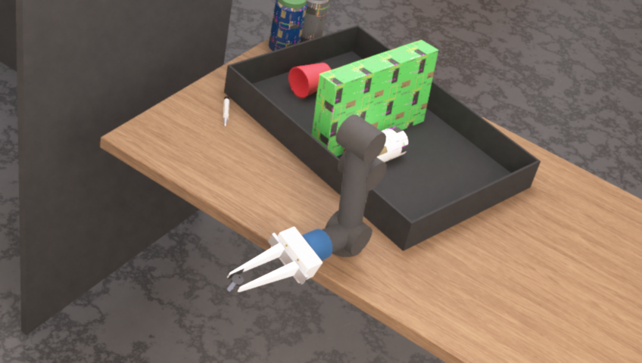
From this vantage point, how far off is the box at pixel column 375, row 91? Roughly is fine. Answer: 7 ft
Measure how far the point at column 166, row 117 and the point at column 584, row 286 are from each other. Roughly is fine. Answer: 3 ft
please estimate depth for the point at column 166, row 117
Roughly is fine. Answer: 7 ft
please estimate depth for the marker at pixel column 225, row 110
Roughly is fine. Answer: 7 ft
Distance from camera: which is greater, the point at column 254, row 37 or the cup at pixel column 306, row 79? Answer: the point at column 254, row 37
